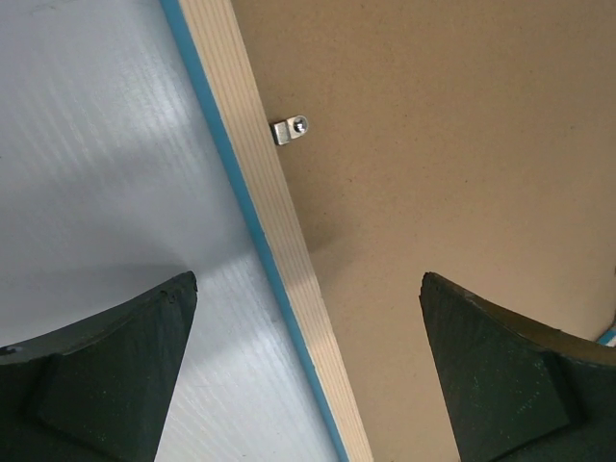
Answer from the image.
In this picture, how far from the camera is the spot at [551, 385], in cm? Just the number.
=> 6.8
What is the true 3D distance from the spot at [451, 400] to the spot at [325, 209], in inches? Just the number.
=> 3.4
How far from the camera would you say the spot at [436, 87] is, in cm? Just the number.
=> 17.2
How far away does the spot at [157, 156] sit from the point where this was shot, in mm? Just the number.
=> 132
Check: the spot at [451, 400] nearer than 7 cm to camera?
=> No.
